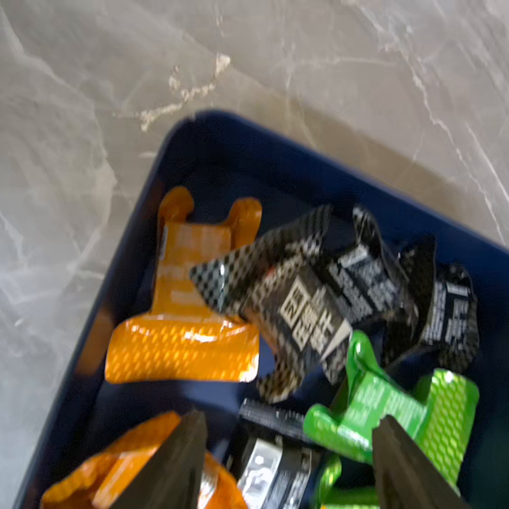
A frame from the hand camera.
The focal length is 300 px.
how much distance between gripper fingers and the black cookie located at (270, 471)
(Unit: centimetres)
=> ~6.6 centimetres.
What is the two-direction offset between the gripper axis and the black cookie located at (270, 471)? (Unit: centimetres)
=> Left 0.6 centimetres; down 6.1 centimetres.
